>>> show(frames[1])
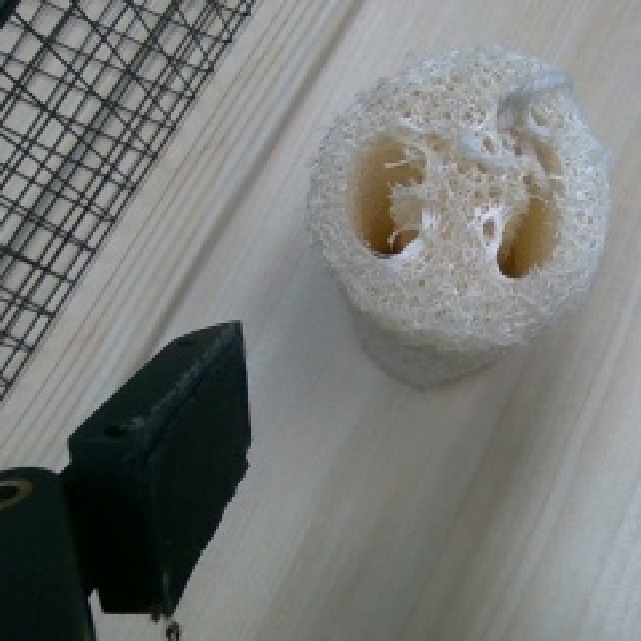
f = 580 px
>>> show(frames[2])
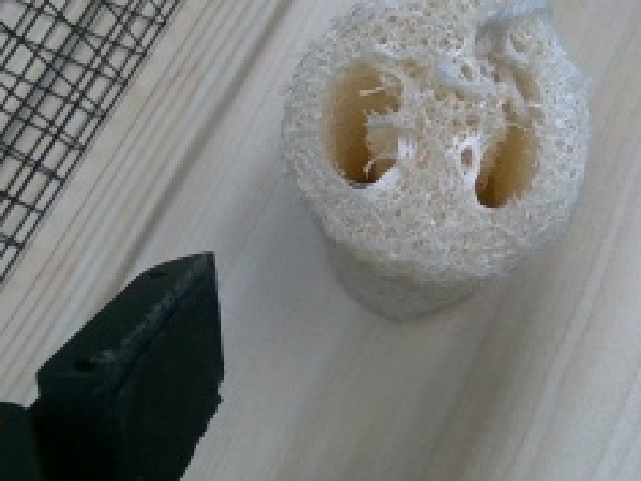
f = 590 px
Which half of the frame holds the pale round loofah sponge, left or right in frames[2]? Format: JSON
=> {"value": "right"}
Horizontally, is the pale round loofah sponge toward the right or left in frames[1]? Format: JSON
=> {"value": "right"}
